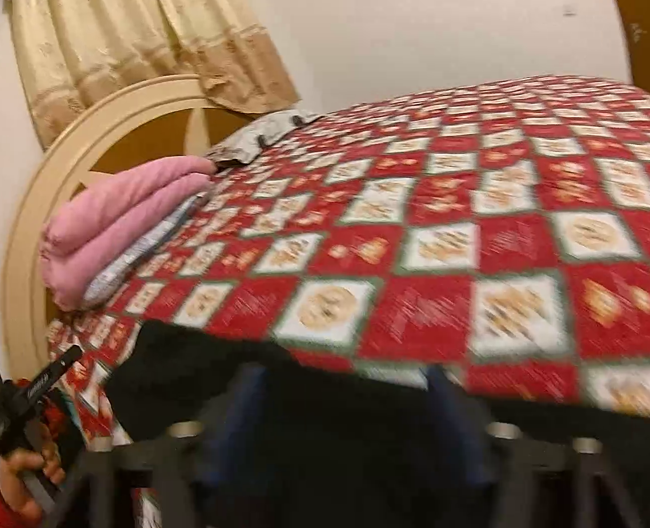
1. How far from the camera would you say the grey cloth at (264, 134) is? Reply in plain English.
The estimated depth of the grey cloth at (264, 134) from the camera is 114.8 cm.
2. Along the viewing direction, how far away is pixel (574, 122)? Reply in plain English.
From the lens, pixel (574, 122) is about 43.9 cm away.
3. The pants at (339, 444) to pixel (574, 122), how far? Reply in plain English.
Taking depth into account, the pants at (339, 444) and pixel (574, 122) are 71.6 cm apart.
